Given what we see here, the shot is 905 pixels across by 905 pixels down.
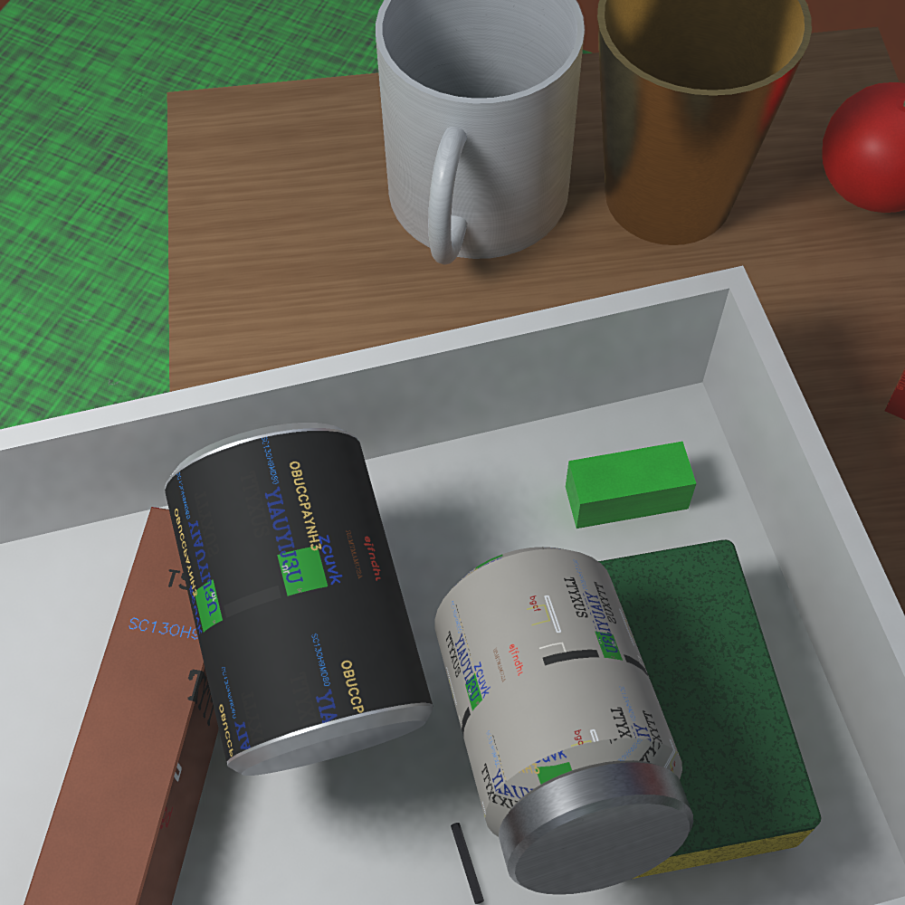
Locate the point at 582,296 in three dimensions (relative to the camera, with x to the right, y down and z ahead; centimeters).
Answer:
(6.3, -7.5, 62.7)

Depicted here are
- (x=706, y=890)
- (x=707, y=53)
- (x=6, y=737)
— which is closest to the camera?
(x=706, y=890)

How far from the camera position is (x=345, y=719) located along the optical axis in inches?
16.62

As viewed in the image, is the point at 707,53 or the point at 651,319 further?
the point at 707,53

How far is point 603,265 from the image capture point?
636 millimetres

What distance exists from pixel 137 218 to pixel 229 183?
0.164 feet

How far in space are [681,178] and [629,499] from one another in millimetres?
153

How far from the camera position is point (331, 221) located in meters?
0.652

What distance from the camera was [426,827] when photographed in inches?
19.73

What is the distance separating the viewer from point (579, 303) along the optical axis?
1.749ft

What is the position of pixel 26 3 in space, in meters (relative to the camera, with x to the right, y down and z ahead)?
(-0.239, -0.252, 0.732)

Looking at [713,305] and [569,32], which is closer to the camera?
[713,305]

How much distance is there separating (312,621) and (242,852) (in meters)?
0.122

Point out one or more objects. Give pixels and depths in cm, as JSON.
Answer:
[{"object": "jar", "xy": [561, 722], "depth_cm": 40.5}, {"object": "mug", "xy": [480, 134], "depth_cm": 56.4}]

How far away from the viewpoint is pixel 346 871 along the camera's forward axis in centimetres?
49.3

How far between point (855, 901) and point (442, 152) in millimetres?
340

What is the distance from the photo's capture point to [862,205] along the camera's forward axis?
2.078ft

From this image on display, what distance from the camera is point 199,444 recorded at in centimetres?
53.5
